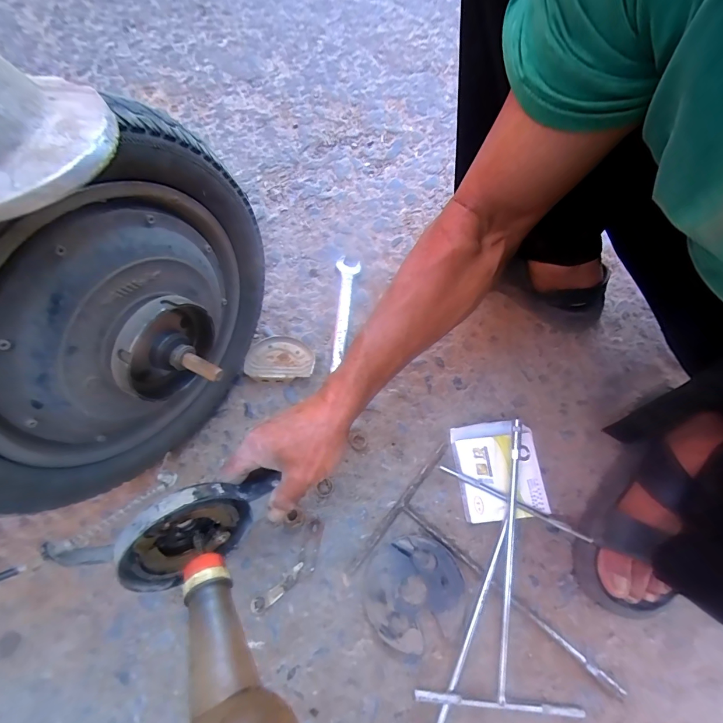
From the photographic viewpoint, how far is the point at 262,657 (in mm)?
397

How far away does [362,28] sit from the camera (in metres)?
0.84

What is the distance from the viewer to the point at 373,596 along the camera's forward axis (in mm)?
418

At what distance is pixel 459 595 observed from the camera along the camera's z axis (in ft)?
1.36

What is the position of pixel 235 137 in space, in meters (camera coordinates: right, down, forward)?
(-0.238, -0.421, 0.708)

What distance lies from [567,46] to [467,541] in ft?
1.51

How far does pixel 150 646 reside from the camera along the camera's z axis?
40.1cm

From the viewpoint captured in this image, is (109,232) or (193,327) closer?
(109,232)

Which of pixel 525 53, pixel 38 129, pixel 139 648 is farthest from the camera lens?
pixel 139 648

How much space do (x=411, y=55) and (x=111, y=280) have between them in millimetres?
868

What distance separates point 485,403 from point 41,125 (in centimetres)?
49.4

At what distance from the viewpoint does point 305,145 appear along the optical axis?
705 millimetres

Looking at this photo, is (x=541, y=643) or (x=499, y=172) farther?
(x=541, y=643)

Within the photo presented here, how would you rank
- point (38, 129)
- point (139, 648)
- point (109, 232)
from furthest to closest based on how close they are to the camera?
point (139, 648) → point (109, 232) → point (38, 129)

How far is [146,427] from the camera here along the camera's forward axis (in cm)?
39.8

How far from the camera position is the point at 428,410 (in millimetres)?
511

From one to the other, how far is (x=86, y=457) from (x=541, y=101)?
457 mm

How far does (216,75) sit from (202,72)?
1.14 inches

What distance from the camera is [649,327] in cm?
56.2

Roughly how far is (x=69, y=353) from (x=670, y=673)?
0.65 meters

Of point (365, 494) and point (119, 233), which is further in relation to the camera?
point (365, 494)

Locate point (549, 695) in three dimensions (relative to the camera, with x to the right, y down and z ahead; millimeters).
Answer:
(194, 344, 387)

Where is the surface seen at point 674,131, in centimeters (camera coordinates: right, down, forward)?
(17.0, -12.5, 20.4)
